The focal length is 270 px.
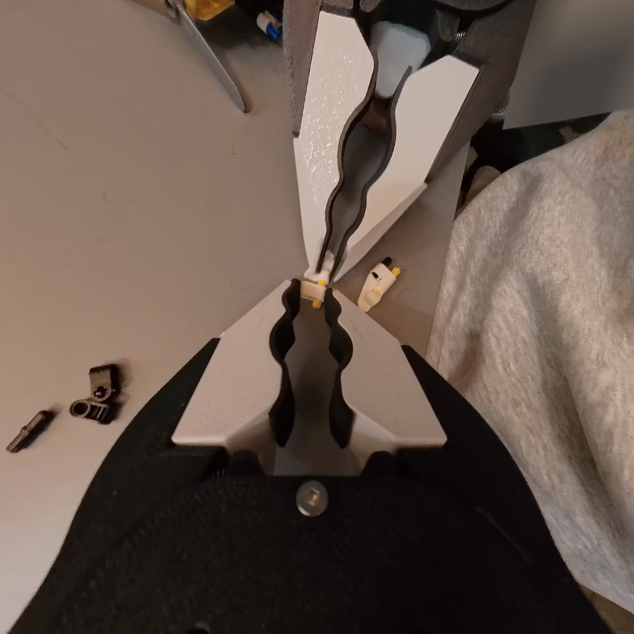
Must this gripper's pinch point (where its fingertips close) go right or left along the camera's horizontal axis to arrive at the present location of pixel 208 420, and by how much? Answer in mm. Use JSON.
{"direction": "left", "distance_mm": 28}

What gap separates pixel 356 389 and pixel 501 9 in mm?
141

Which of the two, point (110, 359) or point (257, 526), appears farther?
point (110, 359)

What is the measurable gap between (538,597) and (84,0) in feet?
1.00

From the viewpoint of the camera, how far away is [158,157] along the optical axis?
0.483 feet

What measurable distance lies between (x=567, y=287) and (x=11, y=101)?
0.958 ft

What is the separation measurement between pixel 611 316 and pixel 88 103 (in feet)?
0.94

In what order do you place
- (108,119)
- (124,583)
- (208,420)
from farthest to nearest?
(108,119) > (208,420) > (124,583)

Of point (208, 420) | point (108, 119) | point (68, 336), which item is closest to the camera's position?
point (208, 420)

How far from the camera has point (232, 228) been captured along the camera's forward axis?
150 mm

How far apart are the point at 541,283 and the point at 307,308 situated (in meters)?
0.12

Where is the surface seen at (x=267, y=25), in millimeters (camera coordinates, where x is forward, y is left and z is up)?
(173, 32, 190)

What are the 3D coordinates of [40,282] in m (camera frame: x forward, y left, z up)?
(0.121, 0.126, 0.016)

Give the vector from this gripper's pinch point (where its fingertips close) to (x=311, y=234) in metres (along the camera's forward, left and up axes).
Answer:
(-0.017, 0.003, 0.027)

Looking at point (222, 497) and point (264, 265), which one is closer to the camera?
point (222, 497)

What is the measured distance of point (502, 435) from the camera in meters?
0.15

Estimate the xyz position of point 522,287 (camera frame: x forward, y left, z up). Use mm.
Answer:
(148, -114, 16)

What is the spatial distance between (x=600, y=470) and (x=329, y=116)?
18.3 cm

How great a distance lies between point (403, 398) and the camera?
0.07 m

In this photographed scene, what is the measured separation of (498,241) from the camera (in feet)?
0.61

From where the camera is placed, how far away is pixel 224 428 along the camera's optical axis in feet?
0.22

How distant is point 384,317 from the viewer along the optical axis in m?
0.16

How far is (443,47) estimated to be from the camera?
10.2cm

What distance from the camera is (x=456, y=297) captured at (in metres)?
0.18

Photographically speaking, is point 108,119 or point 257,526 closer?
point 257,526

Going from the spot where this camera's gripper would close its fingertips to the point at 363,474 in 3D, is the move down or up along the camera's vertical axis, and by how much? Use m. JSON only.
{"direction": "down", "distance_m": 0.048}

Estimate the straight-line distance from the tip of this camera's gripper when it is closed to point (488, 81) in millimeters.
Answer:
112
